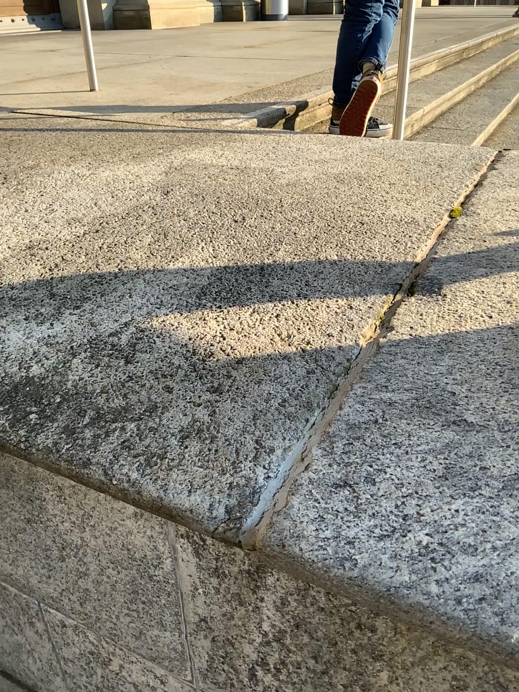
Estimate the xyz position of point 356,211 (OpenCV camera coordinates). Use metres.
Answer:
(0.18, -0.23, 1.05)

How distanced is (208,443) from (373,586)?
0.20 metres

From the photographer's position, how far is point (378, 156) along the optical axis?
144cm

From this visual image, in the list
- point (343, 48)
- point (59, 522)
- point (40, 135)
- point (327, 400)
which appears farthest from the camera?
point (343, 48)

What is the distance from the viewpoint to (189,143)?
1.60m

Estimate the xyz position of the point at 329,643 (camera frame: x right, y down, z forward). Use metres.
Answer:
(0.08, 0.36, 0.68)

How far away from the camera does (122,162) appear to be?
141cm

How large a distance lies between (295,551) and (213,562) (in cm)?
30

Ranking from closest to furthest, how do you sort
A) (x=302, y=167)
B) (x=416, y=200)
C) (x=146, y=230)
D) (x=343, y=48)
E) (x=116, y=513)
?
(x=116, y=513) → (x=146, y=230) → (x=416, y=200) → (x=302, y=167) → (x=343, y=48)

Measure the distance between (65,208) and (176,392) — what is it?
0.66 m

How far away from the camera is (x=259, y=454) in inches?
20.7

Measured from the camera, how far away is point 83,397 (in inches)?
23.9

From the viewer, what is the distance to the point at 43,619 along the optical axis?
1.08 metres

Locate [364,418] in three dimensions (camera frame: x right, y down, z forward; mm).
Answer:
(104, 79, 563)

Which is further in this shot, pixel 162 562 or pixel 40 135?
pixel 40 135

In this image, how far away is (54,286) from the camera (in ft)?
2.70

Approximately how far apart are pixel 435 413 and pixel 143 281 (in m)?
0.46

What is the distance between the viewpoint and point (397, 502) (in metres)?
0.47

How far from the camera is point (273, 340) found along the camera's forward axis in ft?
2.23

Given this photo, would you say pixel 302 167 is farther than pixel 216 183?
Yes

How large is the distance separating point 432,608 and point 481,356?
12.5 inches

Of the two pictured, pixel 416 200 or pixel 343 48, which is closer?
pixel 416 200

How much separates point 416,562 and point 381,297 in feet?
1.35
